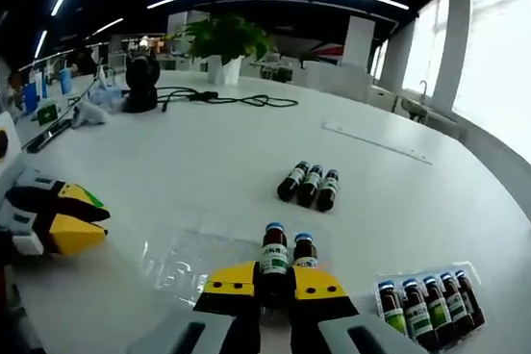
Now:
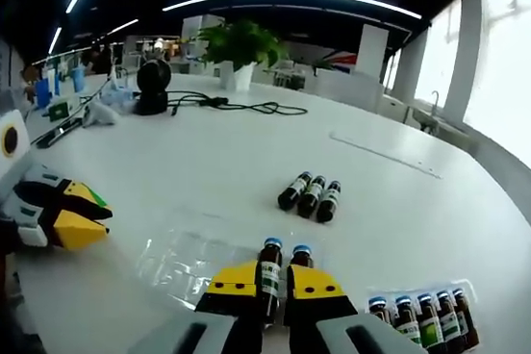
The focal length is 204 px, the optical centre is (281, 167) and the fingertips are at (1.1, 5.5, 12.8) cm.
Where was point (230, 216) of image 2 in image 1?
[228, 210]
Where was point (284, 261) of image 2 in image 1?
[288, 246]
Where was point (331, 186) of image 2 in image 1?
[328, 174]
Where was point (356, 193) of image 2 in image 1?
[353, 181]
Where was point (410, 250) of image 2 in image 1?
[410, 234]
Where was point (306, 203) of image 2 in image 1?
[305, 192]
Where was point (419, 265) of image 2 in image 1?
[420, 248]
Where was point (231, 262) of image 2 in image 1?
[232, 256]
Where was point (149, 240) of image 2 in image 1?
[146, 241]
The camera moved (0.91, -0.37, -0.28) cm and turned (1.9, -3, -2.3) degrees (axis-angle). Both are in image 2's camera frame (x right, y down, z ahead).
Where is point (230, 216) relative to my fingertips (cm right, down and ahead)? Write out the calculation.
Match in image 1: (228, 210)
Lens distortion: small
Corrected for the turn = (228, 210) rotated by (-1.9, 3, 2.3) degrees = (237, 215)
Shift in x = 237 − 230 = 7 px, too small to triangulate
Depth by eye ≈ 19.8 cm
Right of the camera ≈ -5.2 cm
Down from the camera ≈ 5.1 cm
From the fingertips = (right, down, depth) − fingertips = (-5.2, 5.1, 19.8) − (1.1, 5.5, 12.8) = (-6.3, -0.4, 7.0) cm
Between the fingers? no
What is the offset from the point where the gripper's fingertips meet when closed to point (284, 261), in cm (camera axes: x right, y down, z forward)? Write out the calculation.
Match in image 1: (288, 246)
Lens distortion: small
Corrected for the turn = (288, 246) rotated by (-1.9, 3, 2.3) degrees = (296, 255)
Shift in x = 296 − 284 = 12 px
Pixels from centre = 296 − 281 = 15 px
Depth = (focal length × move right − pixels from centre × move ahead) ÷ shift = (204 × 0.91 − 15 × (-0.28)) ÷ 12 = (185.64 − (-4.2)) ÷ 12 = 189.84 ÷ 12 = 15.8 cm
Right of the camera ≈ 0.2 cm
Down from the camera ≈ 7.9 cm
From the fingertips = (right, down, depth) − fingertips = (0.2, 7.9, 15.8) − (1.1, 5.5, 12.8) = (-0.9, 2.4, 3.0) cm
Between the fingers? no
